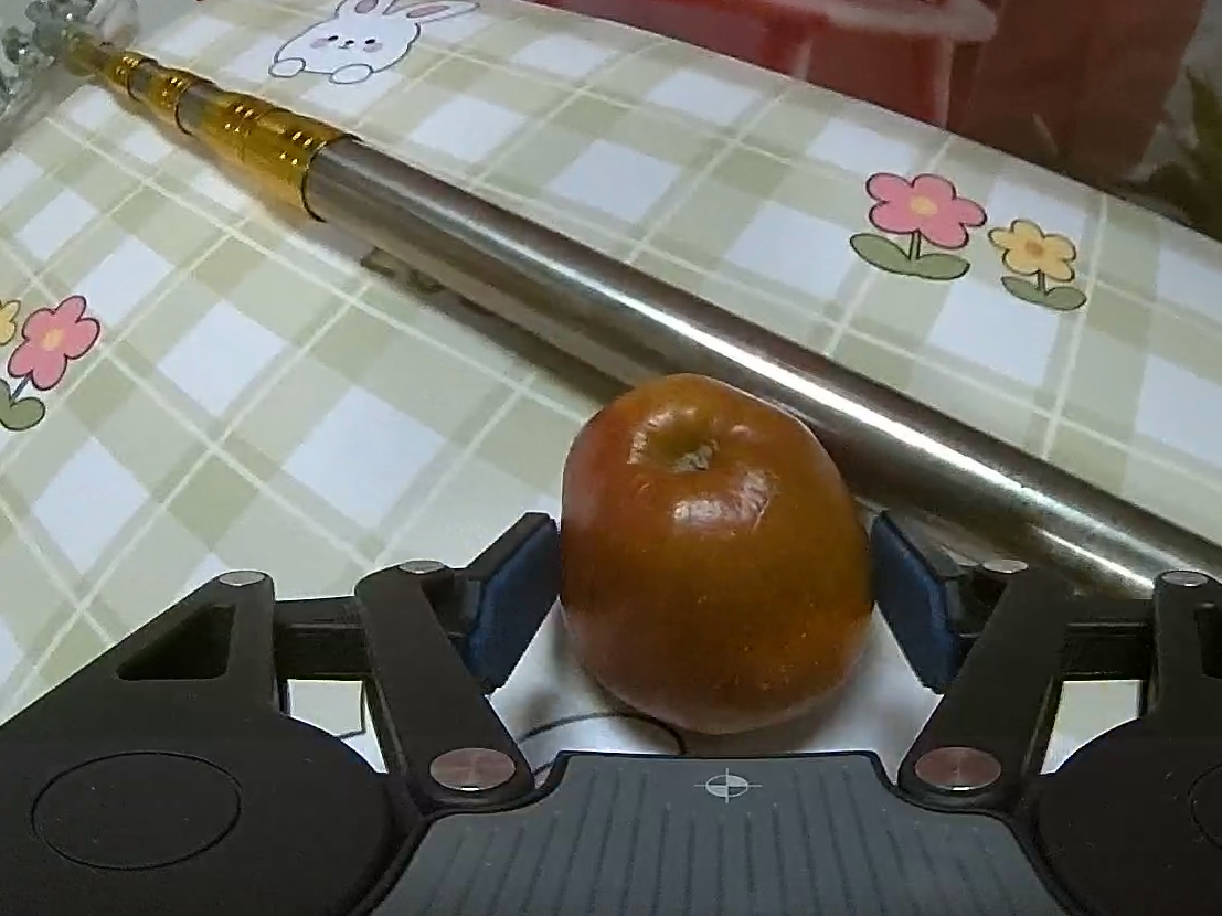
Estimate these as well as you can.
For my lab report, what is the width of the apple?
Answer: 4.9 cm
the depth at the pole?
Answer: 19.5 cm
